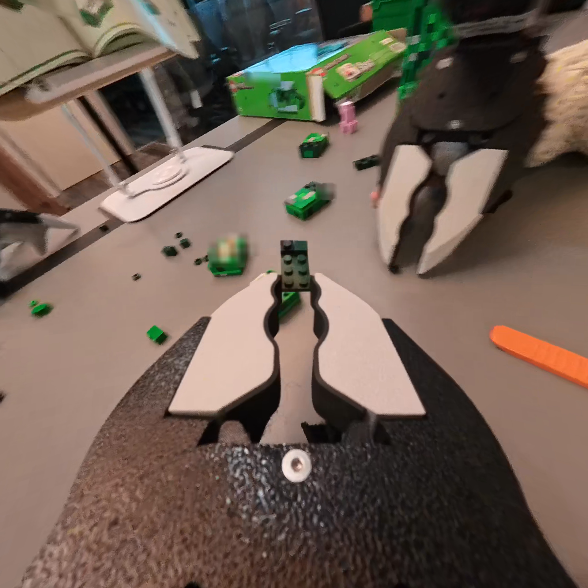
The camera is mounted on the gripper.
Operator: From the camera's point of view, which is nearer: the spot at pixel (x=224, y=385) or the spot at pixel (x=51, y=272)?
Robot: the spot at pixel (x=224, y=385)
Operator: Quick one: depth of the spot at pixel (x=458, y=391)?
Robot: 7 centimeters
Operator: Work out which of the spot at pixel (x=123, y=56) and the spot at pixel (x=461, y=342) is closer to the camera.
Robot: the spot at pixel (x=461, y=342)
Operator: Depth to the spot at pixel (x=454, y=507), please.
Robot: 4 centimeters
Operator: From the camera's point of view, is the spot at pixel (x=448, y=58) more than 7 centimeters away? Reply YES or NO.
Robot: YES
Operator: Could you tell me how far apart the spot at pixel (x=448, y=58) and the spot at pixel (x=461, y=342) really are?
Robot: 19 centimeters
